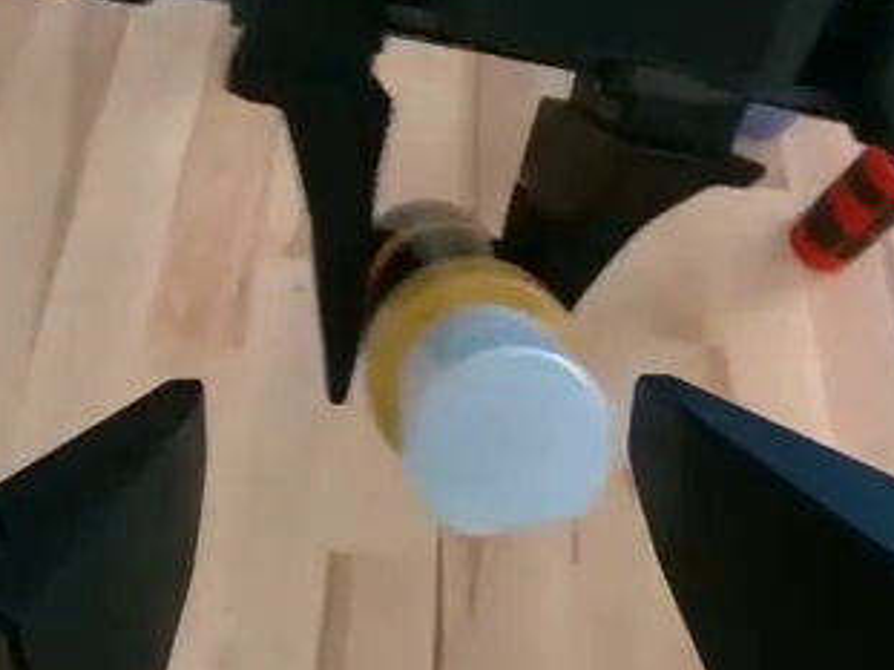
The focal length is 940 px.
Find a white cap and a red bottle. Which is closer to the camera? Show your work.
White cap: at (501, 432), depth ≈ 11.7 cm
Red bottle: at (863, 211), depth ≈ 41.8 cm
Depths: 11.7 < 41.8
Answer: white cap
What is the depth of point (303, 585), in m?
0.359
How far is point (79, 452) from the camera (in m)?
0.084
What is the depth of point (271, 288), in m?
0.420
